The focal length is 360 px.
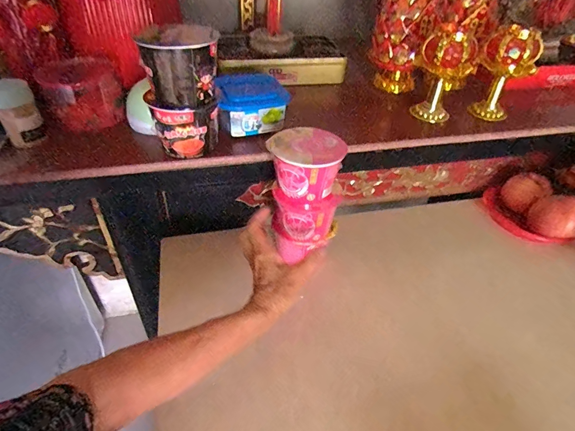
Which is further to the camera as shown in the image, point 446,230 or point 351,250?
point 446,230

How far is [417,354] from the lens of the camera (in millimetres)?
475

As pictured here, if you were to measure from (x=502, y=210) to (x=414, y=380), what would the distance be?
400 millimetres

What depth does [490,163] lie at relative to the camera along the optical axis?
701mm

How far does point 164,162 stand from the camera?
500 mm

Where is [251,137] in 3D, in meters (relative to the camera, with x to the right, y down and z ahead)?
(-0.055, -0.120, 0.556)

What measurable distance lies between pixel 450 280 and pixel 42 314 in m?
1.202

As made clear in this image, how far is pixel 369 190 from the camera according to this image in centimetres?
67.3

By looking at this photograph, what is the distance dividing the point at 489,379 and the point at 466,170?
0.390 metres

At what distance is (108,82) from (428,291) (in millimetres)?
588

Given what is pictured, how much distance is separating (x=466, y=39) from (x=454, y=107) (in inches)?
9.57

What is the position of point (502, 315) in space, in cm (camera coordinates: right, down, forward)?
(32.3, 15.0, 54.3)

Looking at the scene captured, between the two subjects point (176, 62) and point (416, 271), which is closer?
point (176, 62)

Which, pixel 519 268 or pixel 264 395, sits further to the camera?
pixel 519 268

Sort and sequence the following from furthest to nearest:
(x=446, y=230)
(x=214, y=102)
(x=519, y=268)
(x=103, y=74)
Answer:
(x=446, y=230), (x=519, y=268), (x=103, y=74), (x=214, y=102)

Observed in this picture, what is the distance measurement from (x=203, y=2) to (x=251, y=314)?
0.844 m

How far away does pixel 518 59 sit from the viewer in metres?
0.572

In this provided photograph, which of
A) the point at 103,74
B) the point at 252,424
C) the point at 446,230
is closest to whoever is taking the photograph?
the point at 252,424

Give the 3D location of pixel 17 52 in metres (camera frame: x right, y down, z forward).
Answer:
(-0.416, -0.251, 0.557)

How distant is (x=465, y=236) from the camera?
2.166 feet

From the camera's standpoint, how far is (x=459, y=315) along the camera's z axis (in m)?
0.537

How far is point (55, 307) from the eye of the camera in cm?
117.2

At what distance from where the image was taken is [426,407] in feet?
1.381
